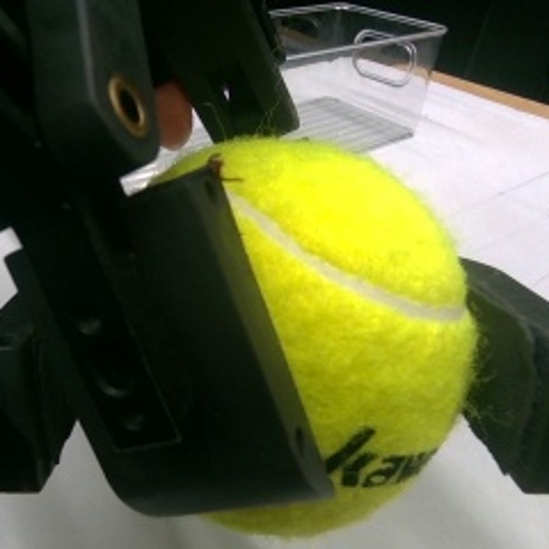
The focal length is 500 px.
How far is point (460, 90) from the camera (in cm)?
47.7
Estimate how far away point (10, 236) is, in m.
0.251
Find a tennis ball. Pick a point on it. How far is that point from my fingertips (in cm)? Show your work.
Where the fingertips would meet: pixel (262, 303), depth ≈ 11.2 cm
Tennis ball: pixel (360, 277), depth ≈ 5.3 cm
Ahead = object depth - fingertip depth = 5.3 - 11.2 = -5.9 cm
Right of the fingertips ≈ 0.6 cm
Down from the fingertips ≈ -0.6 cm
Distance = √(ahead² + right² + down²) = √((-5.9)² + 0.6² + (-0.6)²) = 6.0 cm
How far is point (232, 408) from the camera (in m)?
0.051
